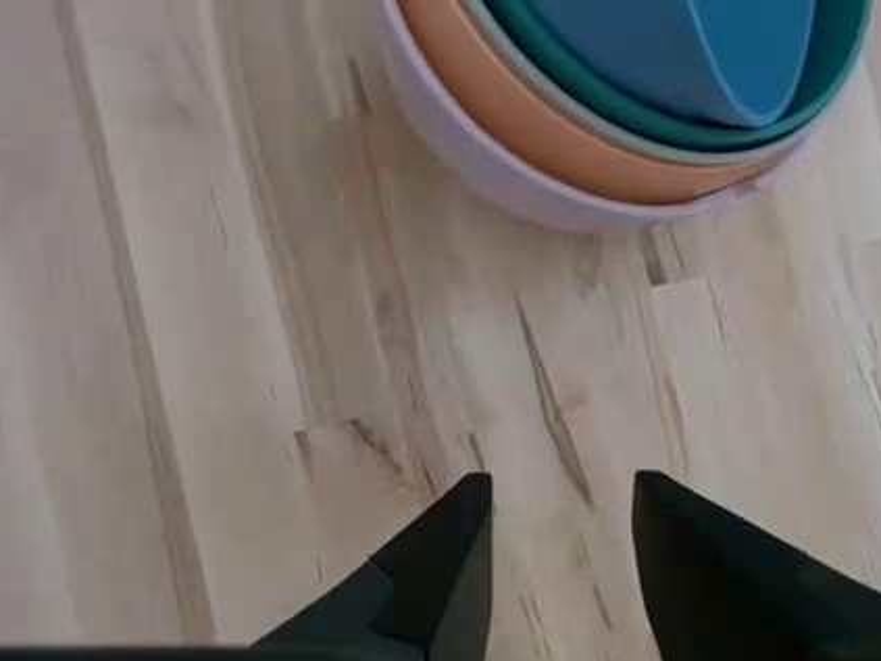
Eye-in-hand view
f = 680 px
| lateral correction for the teal green bowl at pixel [598, 96] | right |
| pre-approach end effector alignment for the blue bowl at pixel [705, 55] | right by 4.4cm and up by 7.4cm |
| the teal green bowl at pixel [598, 96] vertical displacement from gripper boresight, wrist camera | up by 6.4cm |
| approach-axis distance from the jaw tips to the teal green bowl at pixel [598, 96] | 11.5cm |
